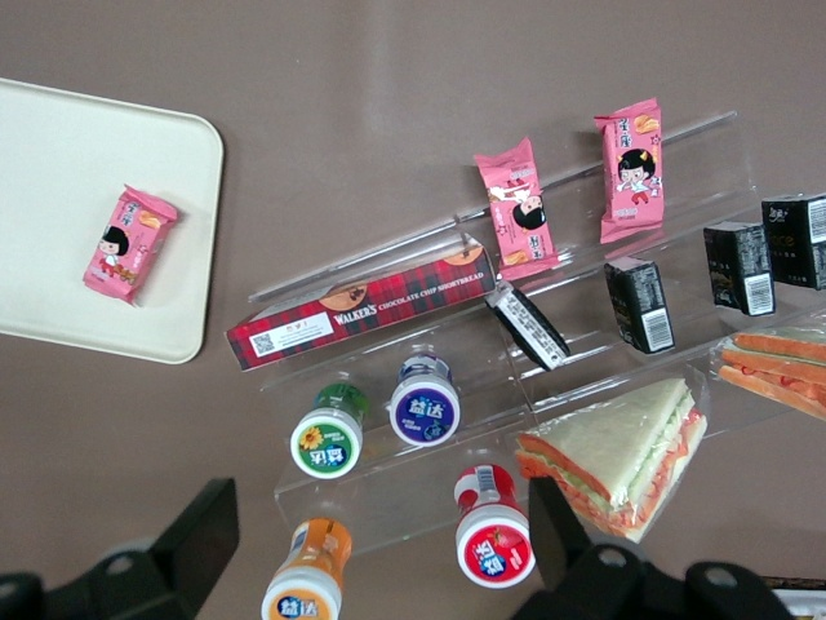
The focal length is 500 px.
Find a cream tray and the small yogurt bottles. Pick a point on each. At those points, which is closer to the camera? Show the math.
Cream tray: pixel (52, 279), depth: about 54.3 cm
Small yogurt bottles: pixel (491, 541), depth: about 33.3 cm
Depths: 33.3 < 54.3
Answer: small yogurt bottles
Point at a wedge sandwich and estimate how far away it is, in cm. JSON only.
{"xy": [621, 454], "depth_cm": 32.4}
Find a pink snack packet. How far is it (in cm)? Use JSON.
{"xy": [128, 242], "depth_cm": 49.9}
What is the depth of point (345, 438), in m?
0.39
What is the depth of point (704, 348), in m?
0.40
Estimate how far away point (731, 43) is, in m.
0.49
